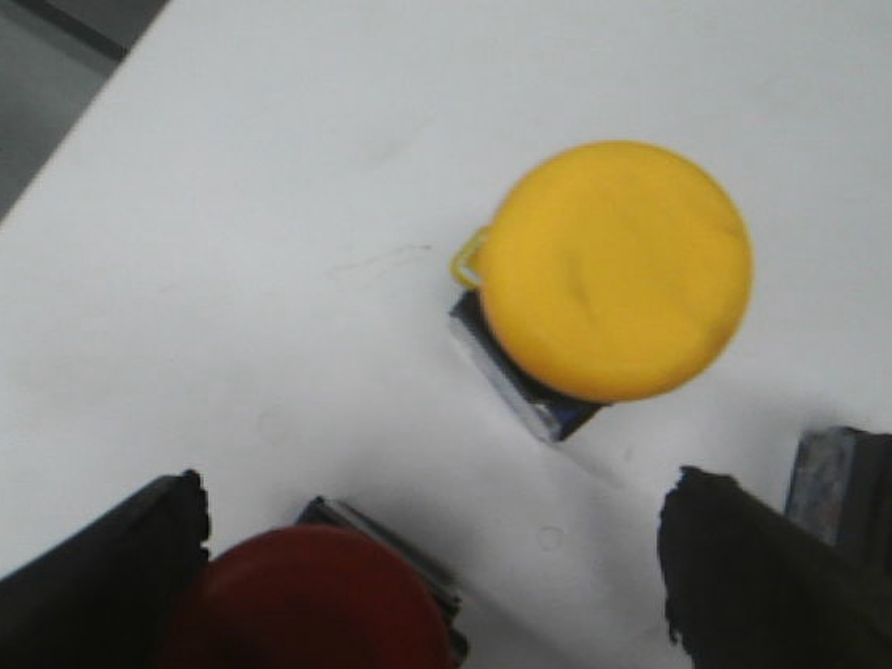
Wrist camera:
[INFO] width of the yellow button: 3.7 cm
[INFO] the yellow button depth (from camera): 10.9 cm
